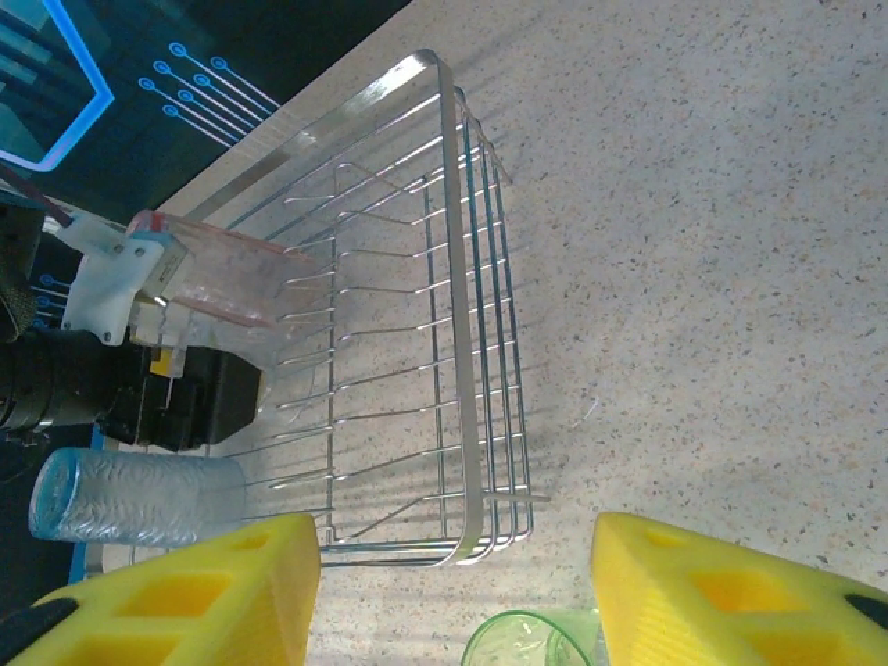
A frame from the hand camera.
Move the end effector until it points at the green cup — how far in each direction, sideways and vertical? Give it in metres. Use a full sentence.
Getting the TCP in line with the green cup takes 0.030 m right and 0.157 m down.

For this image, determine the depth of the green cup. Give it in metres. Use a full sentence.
The green cup sits 0.244 m from the camera.

